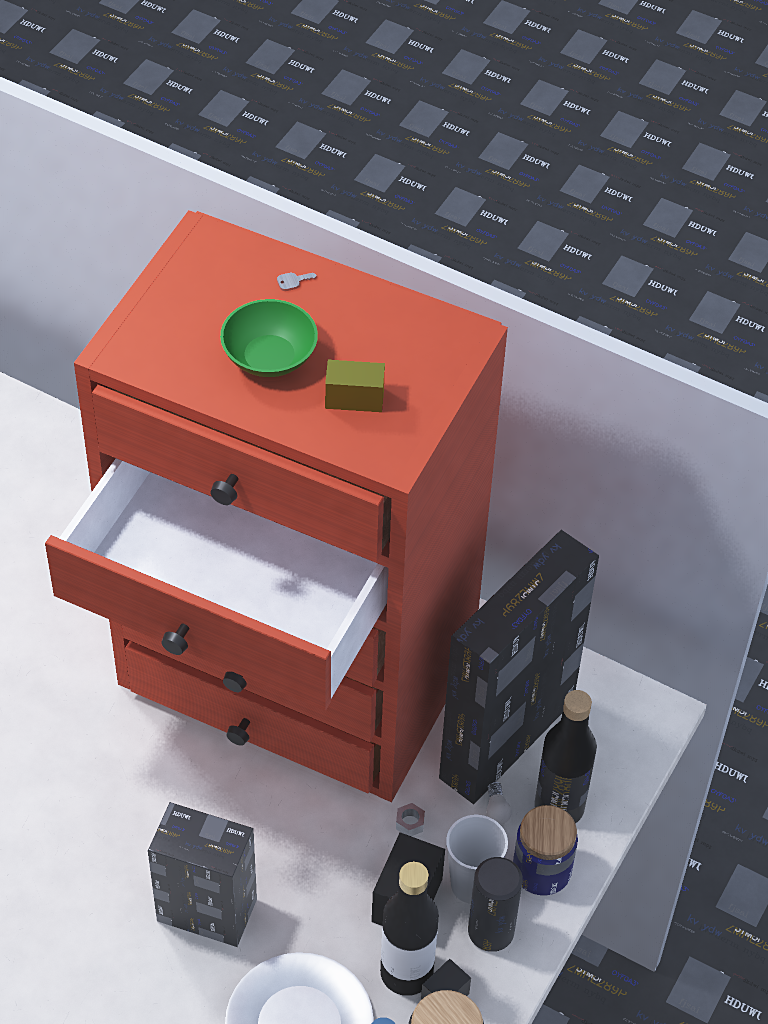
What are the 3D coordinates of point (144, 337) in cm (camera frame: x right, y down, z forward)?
(-24.3, -17.7, 221.4)

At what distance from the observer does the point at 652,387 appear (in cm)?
244.9

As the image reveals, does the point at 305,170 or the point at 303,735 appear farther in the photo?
the point at 305,170

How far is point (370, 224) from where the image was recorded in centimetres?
443.0

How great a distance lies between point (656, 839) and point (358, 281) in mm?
1215

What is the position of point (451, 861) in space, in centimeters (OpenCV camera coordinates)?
(7.5, 39.1, 243.7)

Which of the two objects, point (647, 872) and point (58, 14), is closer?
point (647, 872)

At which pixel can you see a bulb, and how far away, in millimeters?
(498, 804), 2548 millimeters

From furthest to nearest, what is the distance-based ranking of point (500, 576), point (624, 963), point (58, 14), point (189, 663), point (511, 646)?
1. point (58, 14)
2. point (624, 963)
3. point (500, 576)
4. point (189, 663)
5. point (511, 646)

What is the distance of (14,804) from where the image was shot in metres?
2.57

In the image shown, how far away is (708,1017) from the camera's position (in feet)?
11.18

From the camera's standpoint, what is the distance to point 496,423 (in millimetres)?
2351

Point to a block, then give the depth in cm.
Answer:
(354, 385), 213.2 cm

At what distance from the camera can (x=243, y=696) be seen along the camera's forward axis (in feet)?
8.30

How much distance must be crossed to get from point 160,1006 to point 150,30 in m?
2.86

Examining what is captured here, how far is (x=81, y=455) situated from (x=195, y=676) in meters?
0.47

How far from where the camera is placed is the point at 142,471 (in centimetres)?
237.9

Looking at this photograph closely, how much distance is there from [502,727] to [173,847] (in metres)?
0.41

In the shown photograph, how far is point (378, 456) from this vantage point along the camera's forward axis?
212.8 cm
